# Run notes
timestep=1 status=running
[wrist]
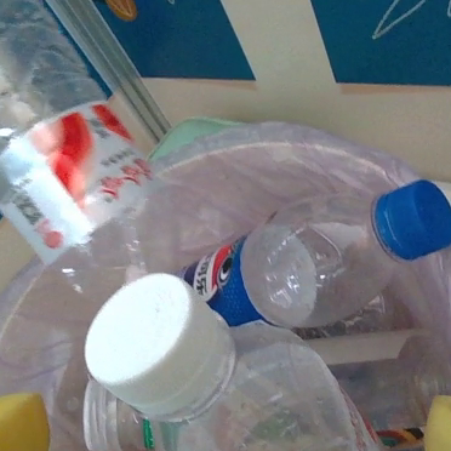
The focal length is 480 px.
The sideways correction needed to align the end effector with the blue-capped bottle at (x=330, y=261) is 4.3 centimetres to the right.
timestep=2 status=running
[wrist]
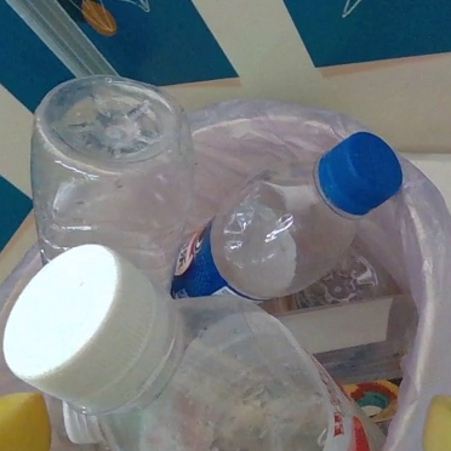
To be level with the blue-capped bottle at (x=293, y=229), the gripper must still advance 12.5 centimetres.
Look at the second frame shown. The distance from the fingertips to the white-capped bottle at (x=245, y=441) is 3.6 centimetres.
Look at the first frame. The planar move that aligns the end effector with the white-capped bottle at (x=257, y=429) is 0.6 centimetres to the right and 2.9 centimetres down.
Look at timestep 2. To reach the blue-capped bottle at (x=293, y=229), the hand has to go right.
